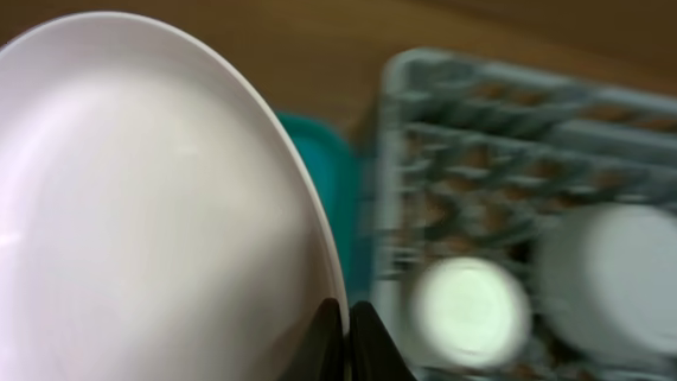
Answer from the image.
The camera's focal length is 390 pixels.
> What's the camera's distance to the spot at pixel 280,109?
Around 14.2 inches.
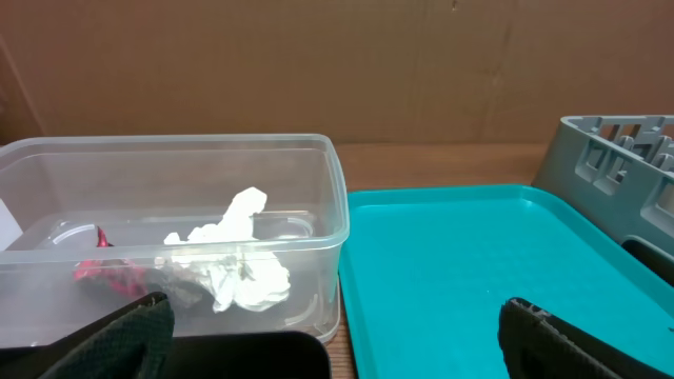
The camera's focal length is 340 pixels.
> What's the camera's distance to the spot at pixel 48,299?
Around 9.1 inches.
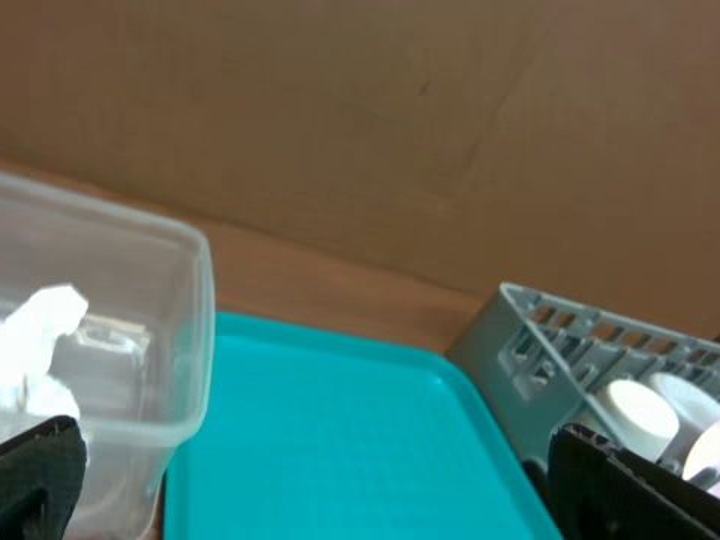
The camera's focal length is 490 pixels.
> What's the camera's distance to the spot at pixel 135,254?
Around 13.2 inches.
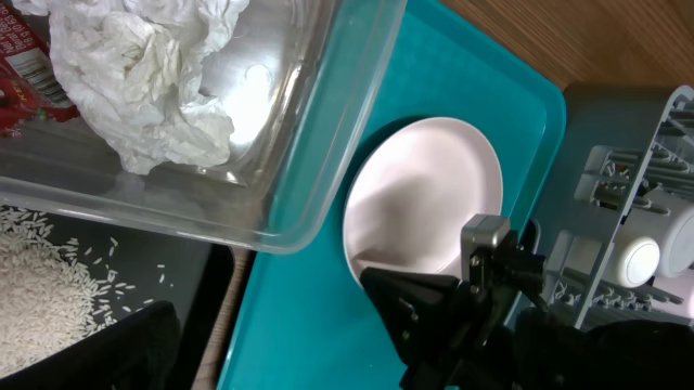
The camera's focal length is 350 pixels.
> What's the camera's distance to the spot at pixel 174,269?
Around 10.3 inches.
